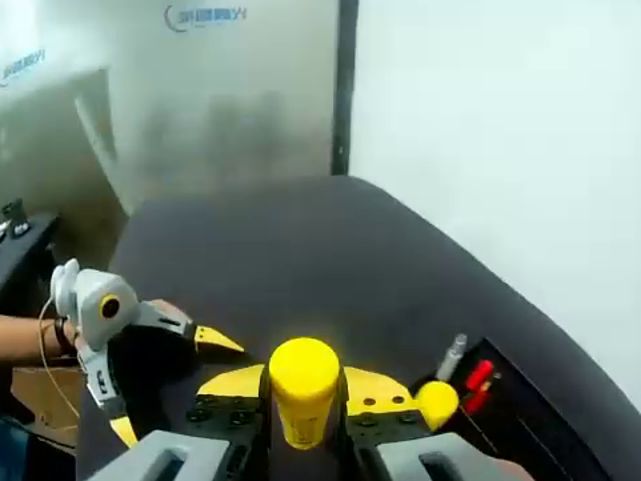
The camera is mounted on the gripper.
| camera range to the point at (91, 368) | 18.3 centimetres |
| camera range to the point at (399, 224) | 63.5 centimetres |
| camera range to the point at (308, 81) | 80.2 centimetres |
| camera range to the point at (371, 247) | 54.1 centimetres |
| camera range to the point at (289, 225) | 60.0 centimetres |
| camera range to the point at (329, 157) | 97.7 centimetres |
